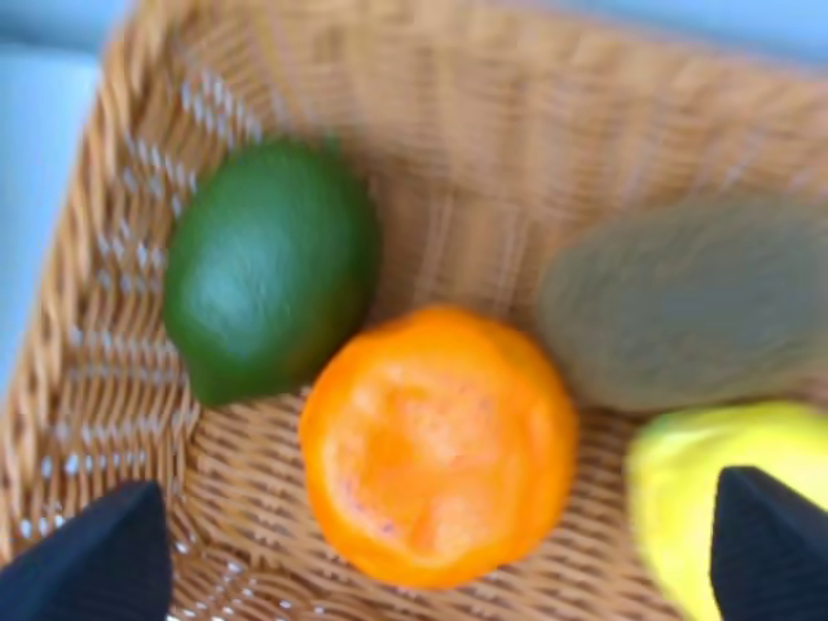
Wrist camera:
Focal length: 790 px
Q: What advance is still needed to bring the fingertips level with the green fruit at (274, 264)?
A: The gripper's remaining advance to be level with the green fruit at (274, 264) is 11.4 centimeters.
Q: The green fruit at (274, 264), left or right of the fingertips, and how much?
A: Centering the tool tip on the green fruit at (274, 264) calls for a sideways translation of 3.9 centimeters left.
